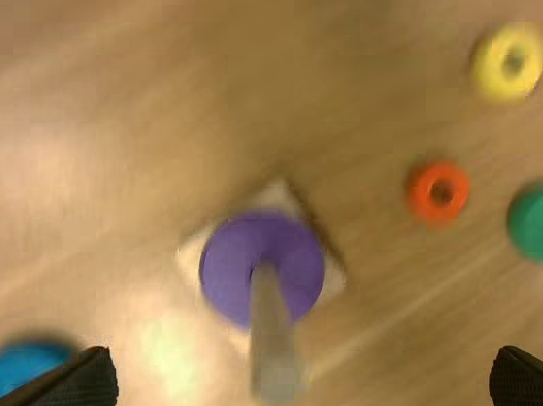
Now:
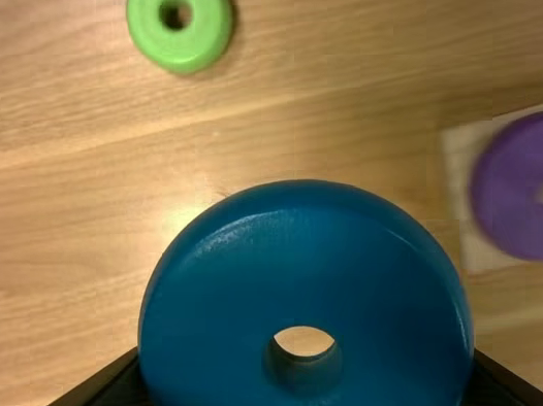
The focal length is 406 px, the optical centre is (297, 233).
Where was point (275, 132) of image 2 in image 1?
[46, 294]
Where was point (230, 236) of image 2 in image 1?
moved
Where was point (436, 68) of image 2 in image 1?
[157, 202]
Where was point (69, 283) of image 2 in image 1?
out of view
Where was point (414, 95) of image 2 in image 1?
[149, 227]
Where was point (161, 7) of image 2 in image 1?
out of view
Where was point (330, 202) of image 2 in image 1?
moved
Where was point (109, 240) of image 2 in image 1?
out of view
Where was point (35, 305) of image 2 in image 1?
out of view
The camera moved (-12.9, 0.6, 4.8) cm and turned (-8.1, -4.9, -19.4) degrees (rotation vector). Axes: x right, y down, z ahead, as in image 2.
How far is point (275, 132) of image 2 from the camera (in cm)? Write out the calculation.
In image 1: (46, 294)
Lens distortion: small
Corrected for the turn = (46, 294) rotated by (8.1, 4.9, 19.4) degrees = (94, 159)
Shift in x = 94 − 275 = -181 px
Pixels from centre = 94 − 297 = -203 px
Depth = (focal length × move right − pixels from centre × move ahead) ÷ shift = (406 × (-12.9) − (-203) × 4.8) ÷ (-181) = (-5237.4 − (-974.4)) ÷ (-181) = -4263 ÷ (-181) = 23.6 cm
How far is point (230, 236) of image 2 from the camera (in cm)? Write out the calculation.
In image 1: it moved, so can't triangulate
Depth by eye ≈ 6.8 cm
